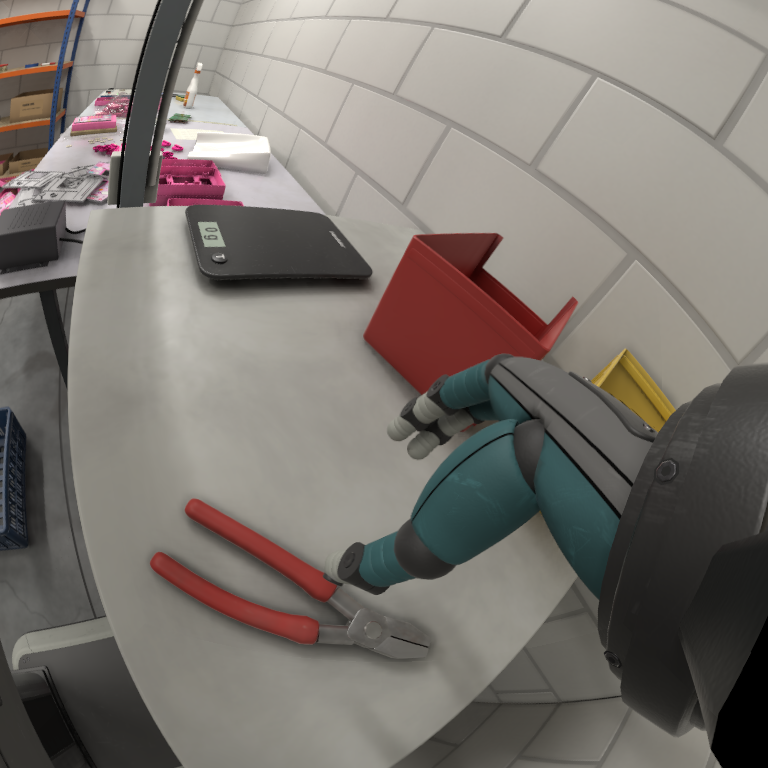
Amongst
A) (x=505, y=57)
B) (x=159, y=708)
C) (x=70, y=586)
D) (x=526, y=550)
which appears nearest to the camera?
(x=159, y=708)

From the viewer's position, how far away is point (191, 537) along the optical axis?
17.7cm

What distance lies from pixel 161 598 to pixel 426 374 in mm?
281

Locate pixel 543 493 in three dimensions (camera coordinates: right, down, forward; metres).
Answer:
(0.032, 0.022, 0.063)

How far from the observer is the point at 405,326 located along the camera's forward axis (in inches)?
12.84

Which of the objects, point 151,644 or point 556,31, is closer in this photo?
point 151,644

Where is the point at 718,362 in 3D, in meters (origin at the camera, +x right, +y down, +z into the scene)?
(0.451, -0.029, 0.325)

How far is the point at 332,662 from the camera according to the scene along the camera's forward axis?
162 mm

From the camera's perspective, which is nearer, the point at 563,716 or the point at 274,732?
the point at 274,732

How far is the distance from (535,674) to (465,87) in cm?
132.9

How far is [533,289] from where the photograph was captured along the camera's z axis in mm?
537

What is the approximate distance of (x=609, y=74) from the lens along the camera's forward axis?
1.057 feet

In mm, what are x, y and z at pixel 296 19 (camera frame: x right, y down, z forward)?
(-390, -1625, 939)

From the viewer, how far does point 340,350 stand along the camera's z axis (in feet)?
1.12

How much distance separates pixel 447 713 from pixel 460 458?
21.6 centimetres

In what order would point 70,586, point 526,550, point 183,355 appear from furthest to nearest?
1. point 70,586
2. point 526,550
3. point 183,355

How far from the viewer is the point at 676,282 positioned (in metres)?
0.36

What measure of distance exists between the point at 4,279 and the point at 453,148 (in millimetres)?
864

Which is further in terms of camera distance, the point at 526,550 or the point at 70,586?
the point at 70,586

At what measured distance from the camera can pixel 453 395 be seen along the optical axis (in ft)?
0.46

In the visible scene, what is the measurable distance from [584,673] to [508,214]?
3.140 feet

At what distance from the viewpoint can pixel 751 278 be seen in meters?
0.27

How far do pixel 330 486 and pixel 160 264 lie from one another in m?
0.29
